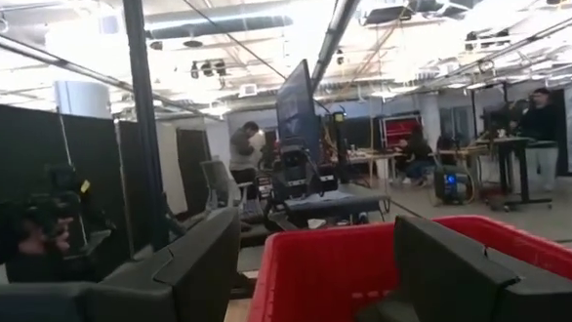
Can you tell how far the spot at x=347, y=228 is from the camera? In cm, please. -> approximately 64.1 centimetres
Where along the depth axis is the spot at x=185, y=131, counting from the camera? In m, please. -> approximately 5.048 metres
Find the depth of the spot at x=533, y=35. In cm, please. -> approximately 458.2 centimetres
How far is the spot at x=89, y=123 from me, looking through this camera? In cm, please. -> approximately 317.9 centimetres
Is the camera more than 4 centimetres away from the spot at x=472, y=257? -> yes
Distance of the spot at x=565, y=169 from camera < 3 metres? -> no
